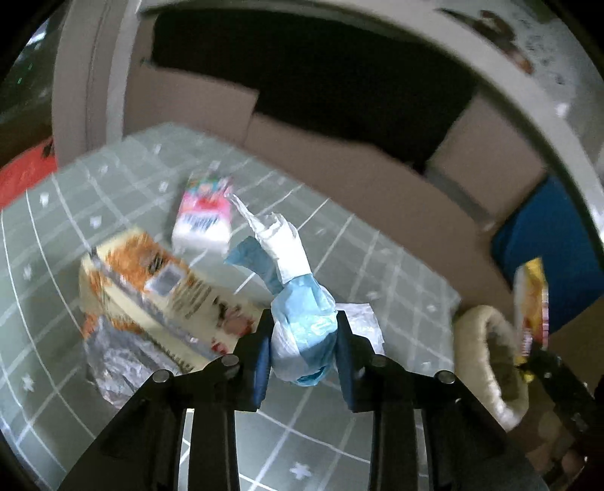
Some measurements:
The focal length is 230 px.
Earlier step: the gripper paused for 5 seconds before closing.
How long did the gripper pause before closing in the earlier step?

5 seconds

The spot at pixel x=441, y=114 — depth? [inches] Digits only.

8.6

the depth at the table at pixel x=340, y=446? [inches] Digits only.

5.1

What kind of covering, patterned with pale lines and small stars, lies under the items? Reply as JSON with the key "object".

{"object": "tablecloth"}

Give me the depth of the spot at pixel x=295, y=108. [inches] Digits only.

11.7

What is the direct line distance between the spot at pixel x=441, y=114 and the table at pixel x=340, y=446? [inches] Digits only.

14.5

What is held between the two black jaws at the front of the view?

A crumpled blue and white wrapper

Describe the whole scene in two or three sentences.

A black gripper holds a crumpled item over a table with a grey-green checked, starred covering. A printed snack packet, some crinkled silvery material and a small pink and white item lie on the table. To the right, another black gripper holds a yellow and red wrapper near a cream-coloured round container.

